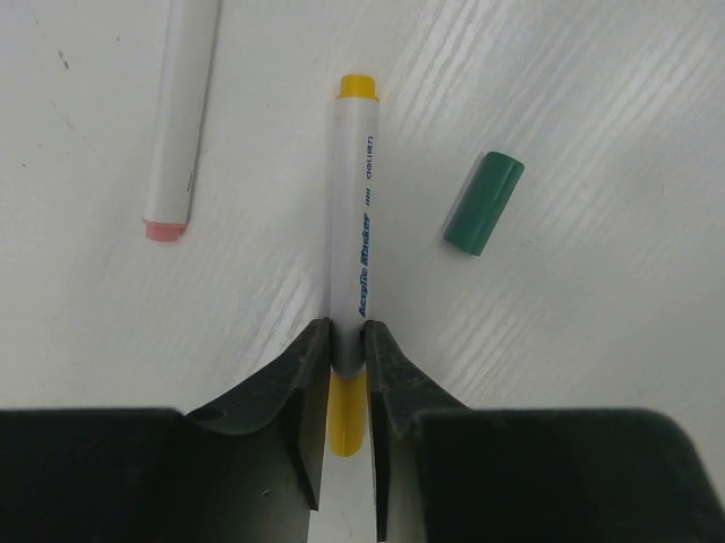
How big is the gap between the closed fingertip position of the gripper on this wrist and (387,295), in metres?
0.017

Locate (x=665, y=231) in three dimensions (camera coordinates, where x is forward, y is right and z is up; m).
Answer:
(0.136, 0.093, 0.014)

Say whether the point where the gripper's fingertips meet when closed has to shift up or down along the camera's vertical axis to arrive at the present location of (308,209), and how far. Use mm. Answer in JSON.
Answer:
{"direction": "up", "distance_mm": 38}

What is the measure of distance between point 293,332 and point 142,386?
6.0 centimetres

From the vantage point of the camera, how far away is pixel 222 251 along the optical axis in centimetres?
14.4

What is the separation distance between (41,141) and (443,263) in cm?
13.2

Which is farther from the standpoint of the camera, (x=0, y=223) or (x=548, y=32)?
(x=0, y=223)

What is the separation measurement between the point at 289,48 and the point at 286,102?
0.015 m

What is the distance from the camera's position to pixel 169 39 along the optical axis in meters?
0.128

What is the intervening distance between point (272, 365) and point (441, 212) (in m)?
0.070

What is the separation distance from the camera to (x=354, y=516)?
0.167m

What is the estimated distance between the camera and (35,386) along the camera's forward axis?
0.159 metres

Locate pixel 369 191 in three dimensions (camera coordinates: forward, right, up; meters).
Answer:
(0.134, 0.001, 0.026)

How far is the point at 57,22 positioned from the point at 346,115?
0.089 m

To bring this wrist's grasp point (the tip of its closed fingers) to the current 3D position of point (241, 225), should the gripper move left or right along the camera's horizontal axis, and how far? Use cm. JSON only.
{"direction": "left", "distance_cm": 3.4}

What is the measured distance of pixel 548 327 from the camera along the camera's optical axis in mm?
145

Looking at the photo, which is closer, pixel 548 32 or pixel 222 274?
pixel 548 32

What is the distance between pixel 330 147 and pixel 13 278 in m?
0.117

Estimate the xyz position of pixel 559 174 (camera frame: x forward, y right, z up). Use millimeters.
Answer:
(133, 58, 31)

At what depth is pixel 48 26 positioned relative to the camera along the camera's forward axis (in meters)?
0.129

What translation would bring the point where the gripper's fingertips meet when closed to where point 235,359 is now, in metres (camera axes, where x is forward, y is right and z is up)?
(0.003, -0.039, -0.012)

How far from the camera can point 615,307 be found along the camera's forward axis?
14.2 cm

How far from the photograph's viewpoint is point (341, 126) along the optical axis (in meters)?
0.129

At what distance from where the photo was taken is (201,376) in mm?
155
